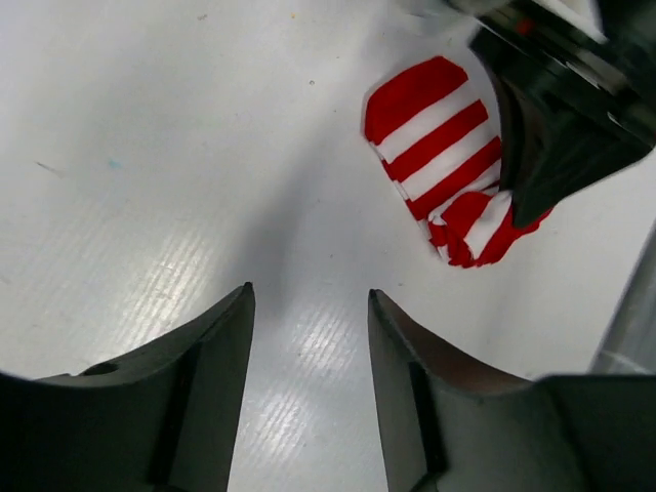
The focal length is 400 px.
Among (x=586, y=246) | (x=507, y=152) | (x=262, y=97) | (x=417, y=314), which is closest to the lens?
(x=507, y=152)

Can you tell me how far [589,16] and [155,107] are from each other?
218 mm

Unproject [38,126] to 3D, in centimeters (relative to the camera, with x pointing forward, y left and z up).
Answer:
(22.3, 16.2, 6.9)

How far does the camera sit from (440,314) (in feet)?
0.896

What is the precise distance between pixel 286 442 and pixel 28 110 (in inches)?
9.70

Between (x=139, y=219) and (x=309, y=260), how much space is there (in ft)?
0.339

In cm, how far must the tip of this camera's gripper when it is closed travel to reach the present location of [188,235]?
12.1

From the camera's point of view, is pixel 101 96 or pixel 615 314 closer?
pixel 101 96

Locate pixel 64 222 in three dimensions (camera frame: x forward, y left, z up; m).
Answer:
(0.226, 0.149, 0.015)

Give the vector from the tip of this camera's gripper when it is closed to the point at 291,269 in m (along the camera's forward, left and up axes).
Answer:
(0.103, 0.016, 0.005)

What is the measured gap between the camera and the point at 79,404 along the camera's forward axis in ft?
0.151

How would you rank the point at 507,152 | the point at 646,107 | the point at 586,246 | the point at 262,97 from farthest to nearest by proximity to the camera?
the point at 586,246
the point at 262,97
the point at 507,152
the point at 646,107

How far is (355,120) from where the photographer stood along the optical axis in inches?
10.31

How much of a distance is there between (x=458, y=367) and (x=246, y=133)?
20.7cm

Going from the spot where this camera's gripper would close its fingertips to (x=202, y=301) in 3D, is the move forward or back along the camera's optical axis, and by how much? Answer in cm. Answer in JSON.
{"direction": "forward", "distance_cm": 9.2}

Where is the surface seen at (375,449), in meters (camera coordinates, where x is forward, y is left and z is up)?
(0.263, -0.032, -0.132)

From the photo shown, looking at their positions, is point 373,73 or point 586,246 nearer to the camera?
point 373,73

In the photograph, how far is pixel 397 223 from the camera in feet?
0.877

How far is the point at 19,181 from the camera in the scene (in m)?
0.221

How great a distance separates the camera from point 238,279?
0.245m

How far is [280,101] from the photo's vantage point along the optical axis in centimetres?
25.2

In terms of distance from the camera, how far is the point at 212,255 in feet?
0.795

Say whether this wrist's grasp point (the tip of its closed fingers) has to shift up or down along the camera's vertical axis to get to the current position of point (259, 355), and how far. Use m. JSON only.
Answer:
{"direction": "down", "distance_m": 0.048}

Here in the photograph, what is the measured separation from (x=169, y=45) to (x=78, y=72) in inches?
2.11

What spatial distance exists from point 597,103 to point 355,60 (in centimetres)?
14.6

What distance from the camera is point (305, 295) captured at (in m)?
0.254

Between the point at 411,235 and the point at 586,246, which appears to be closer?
the point at 411,235
